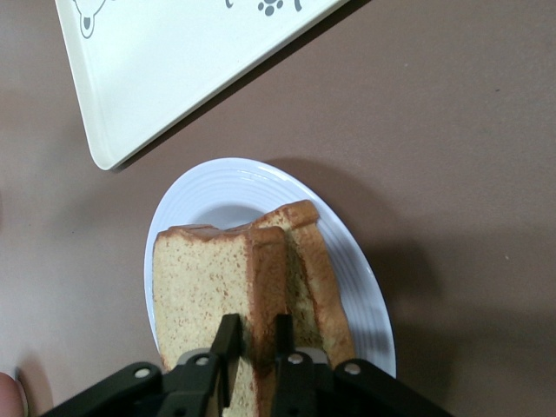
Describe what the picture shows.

Black gripper jaws are over two slices of bread or cake on a round white plate, with part of a white tray with printed drawings nearby on a brown surface.

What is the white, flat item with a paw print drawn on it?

It looks like a white tray with rounded corners.

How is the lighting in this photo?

The lighting is fairly dim, with soft shadows falling across the table.

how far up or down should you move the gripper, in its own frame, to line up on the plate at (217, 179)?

7.3 cm up

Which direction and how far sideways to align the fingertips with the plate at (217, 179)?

3.0 cm to the left

